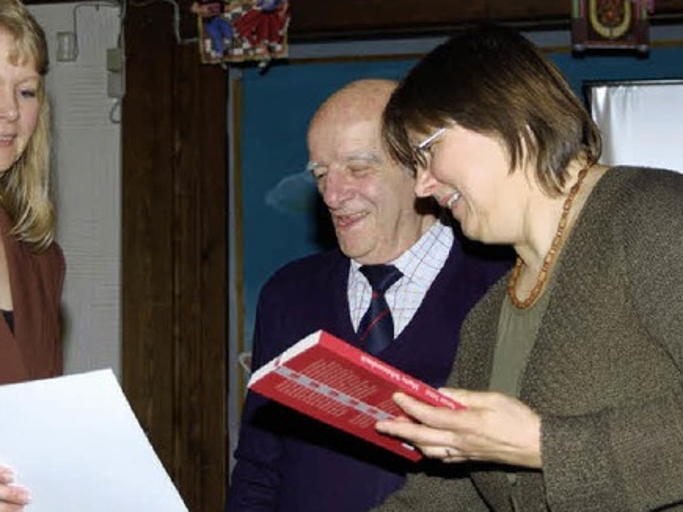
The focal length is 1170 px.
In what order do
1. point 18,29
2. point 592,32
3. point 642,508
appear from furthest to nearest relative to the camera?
point 592,32
point 18,29
point 642,508

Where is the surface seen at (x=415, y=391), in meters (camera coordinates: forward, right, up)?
(1.53, 0.10, -0.18)

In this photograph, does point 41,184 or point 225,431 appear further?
point 225,431

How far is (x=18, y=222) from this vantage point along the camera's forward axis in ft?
6.93

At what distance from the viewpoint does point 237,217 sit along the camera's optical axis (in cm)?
454

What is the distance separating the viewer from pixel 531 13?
4343 mm

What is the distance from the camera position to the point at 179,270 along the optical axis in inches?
175

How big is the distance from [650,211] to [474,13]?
2.98 m

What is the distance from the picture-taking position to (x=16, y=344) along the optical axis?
1.87m

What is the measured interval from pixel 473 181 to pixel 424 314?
572mm

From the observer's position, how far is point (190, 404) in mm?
4426

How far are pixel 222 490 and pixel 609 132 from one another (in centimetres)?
196

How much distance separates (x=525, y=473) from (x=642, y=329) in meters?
0.29

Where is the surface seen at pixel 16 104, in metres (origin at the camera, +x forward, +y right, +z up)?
(1.99, -0.56, 0.26)

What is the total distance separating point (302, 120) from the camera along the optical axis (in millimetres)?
4528

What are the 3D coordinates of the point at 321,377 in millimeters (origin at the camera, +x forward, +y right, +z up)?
(1550, -27, -161)

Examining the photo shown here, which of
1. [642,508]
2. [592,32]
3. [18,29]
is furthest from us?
[592,32]

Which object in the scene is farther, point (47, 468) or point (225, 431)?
point (225, 431)

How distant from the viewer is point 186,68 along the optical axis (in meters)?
4.52

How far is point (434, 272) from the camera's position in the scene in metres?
2.41

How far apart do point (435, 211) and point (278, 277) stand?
361 mm

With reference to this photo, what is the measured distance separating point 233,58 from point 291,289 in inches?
84.9
